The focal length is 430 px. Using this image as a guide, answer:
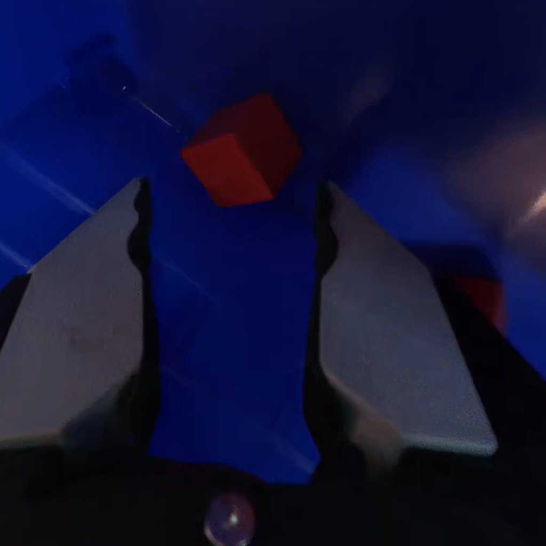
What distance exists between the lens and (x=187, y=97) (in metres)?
0.149

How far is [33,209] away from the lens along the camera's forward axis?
13.1cm

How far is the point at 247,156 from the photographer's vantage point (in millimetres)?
125

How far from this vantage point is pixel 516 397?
0.245 feet

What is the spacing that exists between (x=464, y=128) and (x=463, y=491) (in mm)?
91

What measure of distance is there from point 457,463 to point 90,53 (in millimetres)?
157

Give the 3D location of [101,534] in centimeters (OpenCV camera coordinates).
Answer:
(-2.0, 2.9, 5.1)

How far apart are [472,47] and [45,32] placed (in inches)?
4.73

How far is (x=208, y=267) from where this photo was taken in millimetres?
154

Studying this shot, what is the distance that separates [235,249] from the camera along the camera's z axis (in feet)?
0.525

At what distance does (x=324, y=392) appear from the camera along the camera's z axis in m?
0.075

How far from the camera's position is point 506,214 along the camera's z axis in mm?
134

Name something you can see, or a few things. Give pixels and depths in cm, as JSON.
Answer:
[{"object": "red cube", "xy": [241, 152], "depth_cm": 12.4}]

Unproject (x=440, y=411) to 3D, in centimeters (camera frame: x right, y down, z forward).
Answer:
(2.5, 2.0, 7.2)
